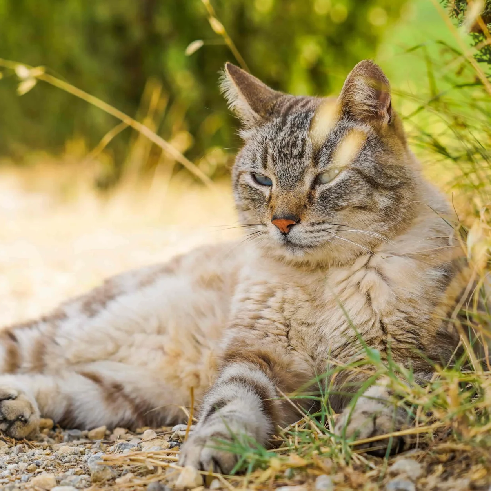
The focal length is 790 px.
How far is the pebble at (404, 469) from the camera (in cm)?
178.0
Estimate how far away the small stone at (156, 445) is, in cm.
230.9
